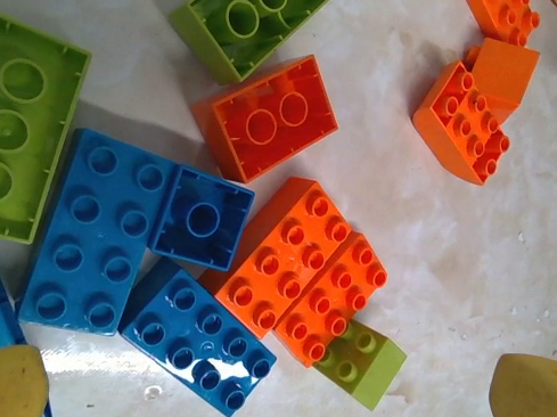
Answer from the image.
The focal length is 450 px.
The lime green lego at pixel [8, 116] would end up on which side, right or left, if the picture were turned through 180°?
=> right
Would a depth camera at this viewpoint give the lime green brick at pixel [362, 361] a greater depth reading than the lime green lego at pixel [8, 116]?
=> yes
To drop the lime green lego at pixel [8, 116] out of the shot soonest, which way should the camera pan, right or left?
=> right
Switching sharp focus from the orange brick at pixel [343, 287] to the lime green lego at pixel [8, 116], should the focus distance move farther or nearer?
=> nearer
